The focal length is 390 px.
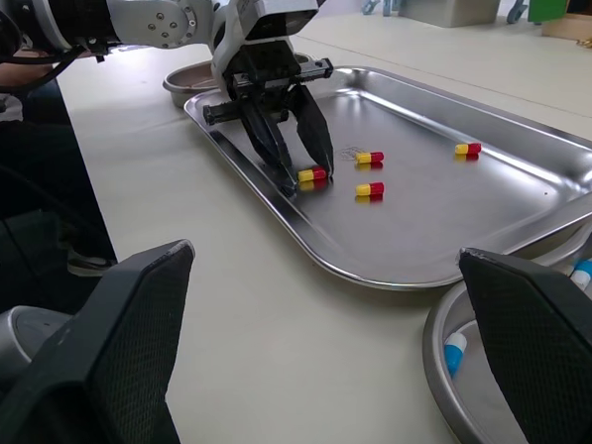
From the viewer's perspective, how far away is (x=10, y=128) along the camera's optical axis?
906mm

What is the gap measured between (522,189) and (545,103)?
17.4 centimetres

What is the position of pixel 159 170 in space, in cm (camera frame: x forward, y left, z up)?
(31.4, 11.1, 4.1)

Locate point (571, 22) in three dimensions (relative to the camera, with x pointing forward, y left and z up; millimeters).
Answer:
(555, -396, 287)

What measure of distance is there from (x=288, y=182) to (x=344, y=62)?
341 mm

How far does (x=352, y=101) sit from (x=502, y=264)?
1.172ft

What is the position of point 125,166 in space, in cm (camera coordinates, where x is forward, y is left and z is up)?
(32.5, 14.4, 4.7)

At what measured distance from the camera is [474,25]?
69.0cm

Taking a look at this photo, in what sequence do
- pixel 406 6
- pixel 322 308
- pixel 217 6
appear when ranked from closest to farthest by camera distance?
pixel 322 308 < pixel 217 6 < pixel 406 6

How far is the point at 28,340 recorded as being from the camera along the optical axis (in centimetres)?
31.2

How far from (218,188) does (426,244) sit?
0.496ft

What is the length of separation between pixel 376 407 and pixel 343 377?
1.7 centimetres

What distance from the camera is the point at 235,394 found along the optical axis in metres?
0.153

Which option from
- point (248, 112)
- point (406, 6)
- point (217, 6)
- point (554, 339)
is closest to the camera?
point (554, 339)

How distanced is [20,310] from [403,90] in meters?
0.404

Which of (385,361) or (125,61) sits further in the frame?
(125,61)

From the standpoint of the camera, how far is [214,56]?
0.944 ft

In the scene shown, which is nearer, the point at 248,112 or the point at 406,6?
the point at 248,112

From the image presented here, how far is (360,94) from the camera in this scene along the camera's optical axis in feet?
1.403

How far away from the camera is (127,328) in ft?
0.207

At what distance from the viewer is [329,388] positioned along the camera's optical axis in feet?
0.502

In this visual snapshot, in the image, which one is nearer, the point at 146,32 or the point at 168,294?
the point at 168,294

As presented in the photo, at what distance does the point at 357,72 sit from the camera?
0.430 meters
